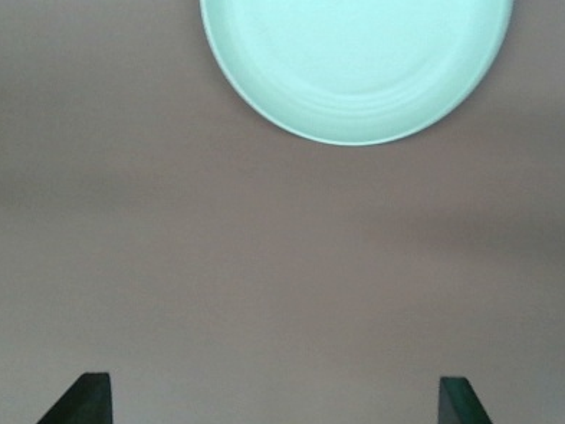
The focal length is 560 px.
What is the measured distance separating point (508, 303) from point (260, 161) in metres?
0.26

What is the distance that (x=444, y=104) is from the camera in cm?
42.7

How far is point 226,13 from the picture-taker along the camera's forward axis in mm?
429

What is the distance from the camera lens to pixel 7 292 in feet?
1.89

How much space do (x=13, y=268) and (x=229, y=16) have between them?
33.1 centimetres

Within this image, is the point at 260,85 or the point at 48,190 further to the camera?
the point at 48,190

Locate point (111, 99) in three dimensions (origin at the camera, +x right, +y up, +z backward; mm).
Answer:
(-146, 97, -483)

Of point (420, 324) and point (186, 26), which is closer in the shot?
point (186, 26)

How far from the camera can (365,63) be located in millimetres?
434

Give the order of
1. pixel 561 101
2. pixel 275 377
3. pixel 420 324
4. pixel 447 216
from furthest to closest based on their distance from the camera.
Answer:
pixel 275 377 > pixel 420 324 > pixel 447 216 > pixel 561 101

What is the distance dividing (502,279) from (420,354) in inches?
4.24

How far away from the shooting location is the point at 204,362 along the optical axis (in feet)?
1.88

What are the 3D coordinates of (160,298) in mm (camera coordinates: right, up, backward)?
(-117, -83, -552)

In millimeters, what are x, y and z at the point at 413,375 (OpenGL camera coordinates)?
(128, -159, -542)

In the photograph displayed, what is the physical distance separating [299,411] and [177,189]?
0.26 meters

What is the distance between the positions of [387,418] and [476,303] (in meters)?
0.16

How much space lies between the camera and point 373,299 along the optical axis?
0.52 meters

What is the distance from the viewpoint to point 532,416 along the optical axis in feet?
1.77

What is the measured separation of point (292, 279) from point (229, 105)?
170 mm

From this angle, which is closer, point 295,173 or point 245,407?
point 295,173

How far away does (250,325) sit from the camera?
0.55 metres

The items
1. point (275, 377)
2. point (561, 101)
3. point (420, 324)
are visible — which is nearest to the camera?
point (561, 101)

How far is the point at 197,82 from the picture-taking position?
465 mm
